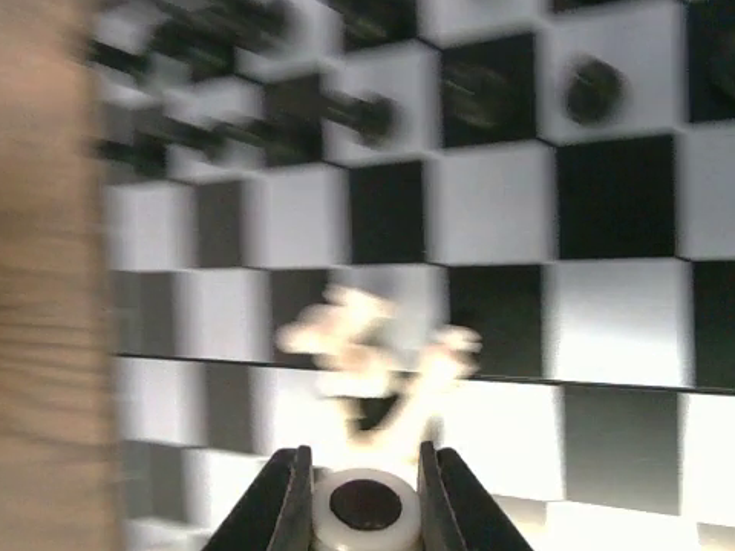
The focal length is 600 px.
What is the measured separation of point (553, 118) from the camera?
0.157 meters

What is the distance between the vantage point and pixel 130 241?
0.225 m

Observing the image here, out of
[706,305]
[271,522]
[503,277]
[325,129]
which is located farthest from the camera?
[325,129]

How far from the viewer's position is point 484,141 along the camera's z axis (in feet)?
0.543

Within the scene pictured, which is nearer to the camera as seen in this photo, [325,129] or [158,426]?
[325,129]

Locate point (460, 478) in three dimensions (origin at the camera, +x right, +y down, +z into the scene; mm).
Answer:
(12, 27, 80)

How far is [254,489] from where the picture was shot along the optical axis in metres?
0.076

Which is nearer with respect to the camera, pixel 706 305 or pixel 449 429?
pixel 706 305

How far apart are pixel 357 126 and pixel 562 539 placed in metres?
0.127

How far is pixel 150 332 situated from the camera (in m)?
0.224

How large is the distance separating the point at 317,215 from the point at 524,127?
0.068 meters

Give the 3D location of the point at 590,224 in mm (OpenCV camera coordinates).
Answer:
(58, -13, 155)

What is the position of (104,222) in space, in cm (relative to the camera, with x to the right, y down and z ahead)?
(-10.3, -2.1, 23.1)

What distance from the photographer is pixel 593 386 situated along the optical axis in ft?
0.516

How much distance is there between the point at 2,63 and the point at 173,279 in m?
0.157

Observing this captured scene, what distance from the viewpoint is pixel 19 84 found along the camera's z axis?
0.273 meters

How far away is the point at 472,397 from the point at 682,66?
10.1 cm

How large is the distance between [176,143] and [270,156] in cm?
3.1

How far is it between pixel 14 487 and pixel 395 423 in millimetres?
225

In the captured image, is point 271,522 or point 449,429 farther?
point 449,429

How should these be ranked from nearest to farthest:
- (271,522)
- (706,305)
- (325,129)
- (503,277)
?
(271,522), (706,305), (503,277), (325,129)

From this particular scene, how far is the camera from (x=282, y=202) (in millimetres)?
195

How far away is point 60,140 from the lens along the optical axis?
0.263 m
